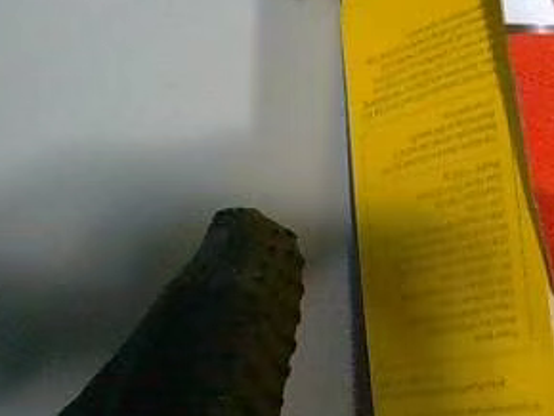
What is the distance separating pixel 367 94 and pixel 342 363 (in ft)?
0.148

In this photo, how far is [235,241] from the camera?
94 mm

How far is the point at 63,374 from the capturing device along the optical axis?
4.23 inches

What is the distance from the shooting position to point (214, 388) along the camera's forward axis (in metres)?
0.071

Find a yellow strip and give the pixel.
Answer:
(447, 289)

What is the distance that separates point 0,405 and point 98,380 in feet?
0.116

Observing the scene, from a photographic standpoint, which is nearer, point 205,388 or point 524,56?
point 205,388

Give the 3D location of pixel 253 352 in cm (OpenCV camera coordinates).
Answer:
(-0.2, 1.4, 7.8)

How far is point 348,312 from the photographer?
133 mm

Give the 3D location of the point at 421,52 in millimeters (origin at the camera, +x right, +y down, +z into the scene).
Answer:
(23, -25, 122)

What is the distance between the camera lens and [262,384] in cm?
8.2

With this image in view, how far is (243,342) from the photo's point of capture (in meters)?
0.077

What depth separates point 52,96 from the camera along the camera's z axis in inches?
4.33

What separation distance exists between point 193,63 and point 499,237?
0.176ft

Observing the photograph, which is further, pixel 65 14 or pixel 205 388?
pixel 65 14

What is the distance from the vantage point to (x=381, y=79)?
127 mm

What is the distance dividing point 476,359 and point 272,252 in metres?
0.034
